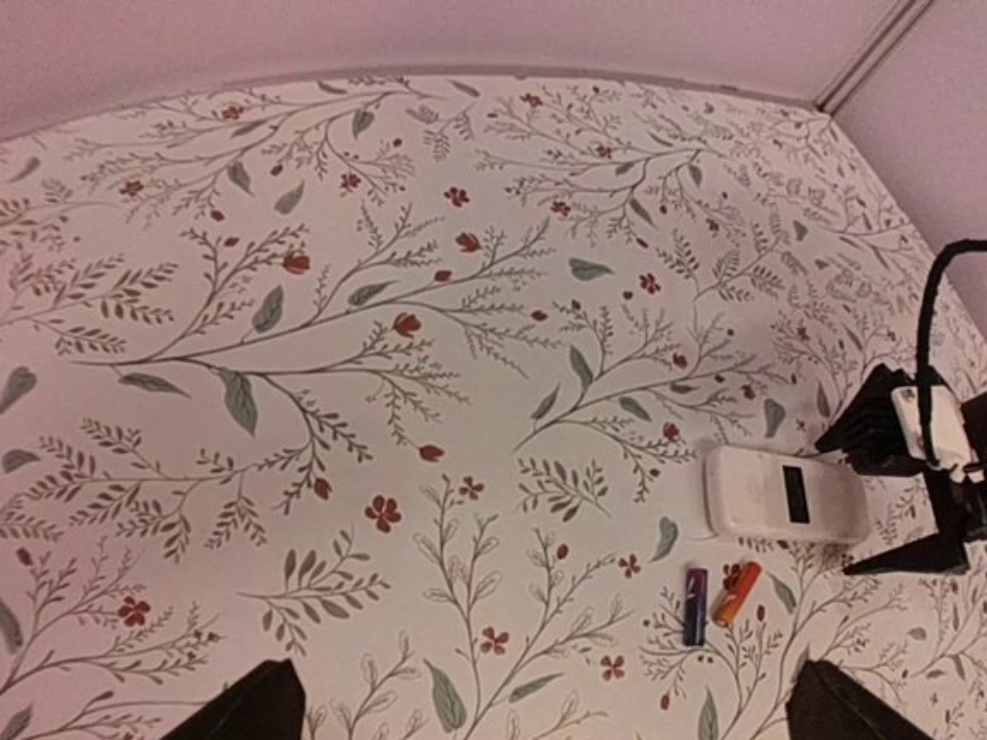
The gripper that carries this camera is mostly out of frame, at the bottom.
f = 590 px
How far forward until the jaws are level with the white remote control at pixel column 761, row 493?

About 21 centimetres

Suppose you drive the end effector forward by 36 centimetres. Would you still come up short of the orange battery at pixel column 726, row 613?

No

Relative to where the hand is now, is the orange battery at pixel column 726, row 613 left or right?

Right

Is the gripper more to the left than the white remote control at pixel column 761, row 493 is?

Yes

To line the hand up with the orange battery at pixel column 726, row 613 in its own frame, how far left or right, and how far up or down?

10 centimetres right, then 14 centimetres down

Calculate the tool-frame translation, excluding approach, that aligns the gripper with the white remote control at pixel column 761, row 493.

13 centimetres right, then 10 centimetres down

